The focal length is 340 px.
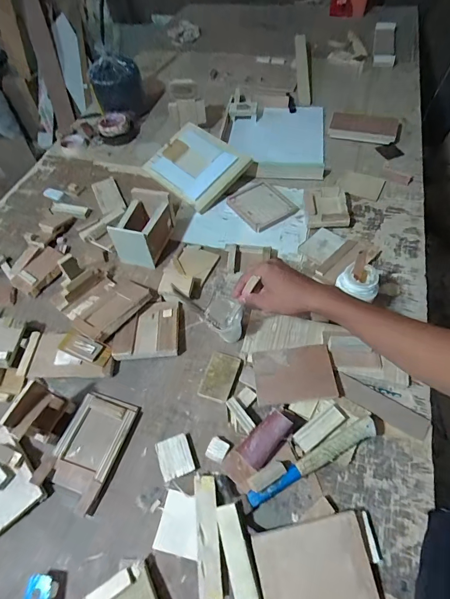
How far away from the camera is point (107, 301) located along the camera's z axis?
76.7 cm

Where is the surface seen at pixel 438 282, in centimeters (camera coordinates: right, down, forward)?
(114.0, -9.0, 180.5)

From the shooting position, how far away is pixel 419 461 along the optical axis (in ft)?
1.90

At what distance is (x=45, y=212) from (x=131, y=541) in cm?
88.8

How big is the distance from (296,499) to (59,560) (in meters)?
0.39

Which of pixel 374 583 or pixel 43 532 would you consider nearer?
pixel 374 583

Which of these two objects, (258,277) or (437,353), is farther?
(258,277)

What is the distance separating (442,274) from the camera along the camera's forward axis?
1.81m

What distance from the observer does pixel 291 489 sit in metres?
0.57

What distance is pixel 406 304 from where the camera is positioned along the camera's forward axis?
755mm

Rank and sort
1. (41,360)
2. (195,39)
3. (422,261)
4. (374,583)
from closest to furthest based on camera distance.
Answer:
(374,583) → (41,360) → (422,261) → (195,39)

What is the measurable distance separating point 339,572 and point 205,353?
0.42 m

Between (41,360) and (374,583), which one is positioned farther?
(41,360)

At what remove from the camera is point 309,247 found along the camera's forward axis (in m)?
0.83

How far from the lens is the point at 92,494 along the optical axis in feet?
1.85

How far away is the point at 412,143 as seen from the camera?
3.490ft

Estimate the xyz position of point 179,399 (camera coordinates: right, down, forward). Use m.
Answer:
(-0.090, 0.198, 0.667)

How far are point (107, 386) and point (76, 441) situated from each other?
111mm

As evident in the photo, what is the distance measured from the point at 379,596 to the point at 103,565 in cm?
41.0

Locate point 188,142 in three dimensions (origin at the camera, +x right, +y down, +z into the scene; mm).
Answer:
(-114, -485, 1043)

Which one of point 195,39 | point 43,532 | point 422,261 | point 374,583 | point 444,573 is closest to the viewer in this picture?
point 444,573

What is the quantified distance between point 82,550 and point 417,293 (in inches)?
32.12

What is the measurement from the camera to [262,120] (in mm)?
1212
